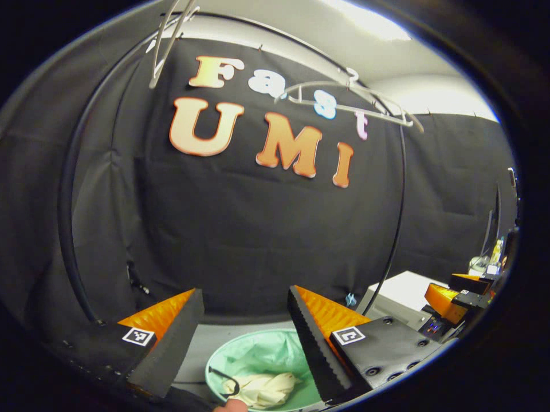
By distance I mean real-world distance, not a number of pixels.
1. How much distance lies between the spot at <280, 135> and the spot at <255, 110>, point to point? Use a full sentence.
The distance from the spot at <280, 135> to the spot at <255, 110> is 19.3 cm.
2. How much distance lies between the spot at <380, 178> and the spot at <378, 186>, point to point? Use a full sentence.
The distance from the spot at <380, 178> to the spot at <378, 186> is 7.6 cm.
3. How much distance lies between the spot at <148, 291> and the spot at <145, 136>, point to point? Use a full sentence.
The distance from the spot at <148, 291> to the spot at <145, 136> is 86.8 cm.
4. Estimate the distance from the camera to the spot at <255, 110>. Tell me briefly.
The spot at <255, 110> sits 79.8 cm from the camera.
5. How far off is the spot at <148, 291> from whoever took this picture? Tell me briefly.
The depth of the spot at <148, 291> is 66.1 cm.
